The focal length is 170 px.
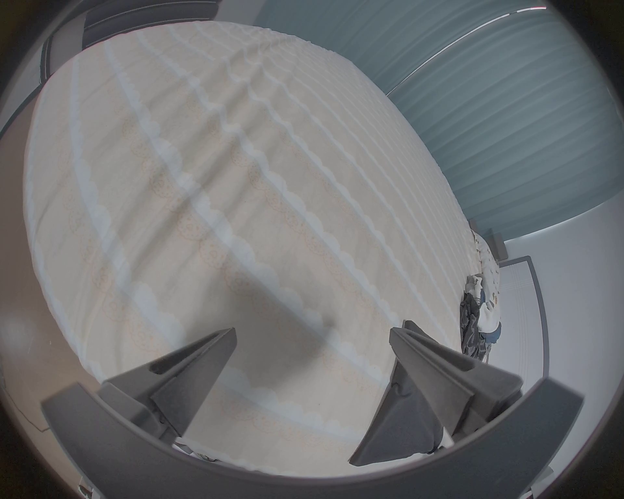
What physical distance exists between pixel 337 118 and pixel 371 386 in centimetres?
43.5

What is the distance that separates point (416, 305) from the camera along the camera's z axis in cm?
25.1

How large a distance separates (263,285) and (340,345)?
98mm

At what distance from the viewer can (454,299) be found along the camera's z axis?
1.263 feet

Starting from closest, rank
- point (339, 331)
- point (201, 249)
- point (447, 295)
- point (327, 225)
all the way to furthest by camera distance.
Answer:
point (201, 249)
point (339, 331)
point (327, 225)
point (447, 295)

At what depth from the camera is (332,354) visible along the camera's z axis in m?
0.146

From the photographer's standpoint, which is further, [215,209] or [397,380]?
[397,380]

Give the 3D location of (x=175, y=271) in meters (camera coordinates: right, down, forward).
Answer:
(-0.092, 0.015, 0.095)

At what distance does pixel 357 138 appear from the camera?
290mm

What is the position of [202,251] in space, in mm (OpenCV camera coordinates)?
(-78, 1, 109)

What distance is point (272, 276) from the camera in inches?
5.36

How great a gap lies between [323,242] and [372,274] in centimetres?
8.1

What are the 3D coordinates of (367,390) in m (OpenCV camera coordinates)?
(0.065, 0.163, 0.154)

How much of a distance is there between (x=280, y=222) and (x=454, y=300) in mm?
516

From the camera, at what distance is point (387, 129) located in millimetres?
439

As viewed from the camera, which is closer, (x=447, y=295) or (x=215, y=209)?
(x=215, y=209)

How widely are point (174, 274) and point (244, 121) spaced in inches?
6.84

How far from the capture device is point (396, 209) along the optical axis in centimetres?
29.0

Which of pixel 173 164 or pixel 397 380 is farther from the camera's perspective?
pixel 397 380

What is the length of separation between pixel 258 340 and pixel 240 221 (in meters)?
0.095

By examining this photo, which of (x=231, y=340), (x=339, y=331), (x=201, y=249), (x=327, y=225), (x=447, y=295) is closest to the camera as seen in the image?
(x=231, y=340)

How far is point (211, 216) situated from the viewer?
0.118m

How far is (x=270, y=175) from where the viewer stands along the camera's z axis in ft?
0.527
